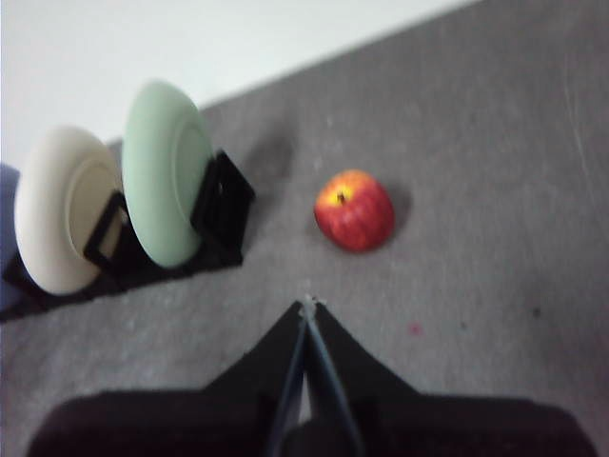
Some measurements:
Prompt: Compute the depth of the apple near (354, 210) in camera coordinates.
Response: 14.8 in

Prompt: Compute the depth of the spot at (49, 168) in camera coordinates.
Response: 17.3 in

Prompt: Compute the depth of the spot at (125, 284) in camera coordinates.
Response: 20.8 in

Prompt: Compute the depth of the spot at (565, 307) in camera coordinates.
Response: 12.2 in

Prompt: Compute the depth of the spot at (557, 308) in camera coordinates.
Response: 12.3 in

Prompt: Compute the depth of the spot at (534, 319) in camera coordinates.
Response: 12.4 in

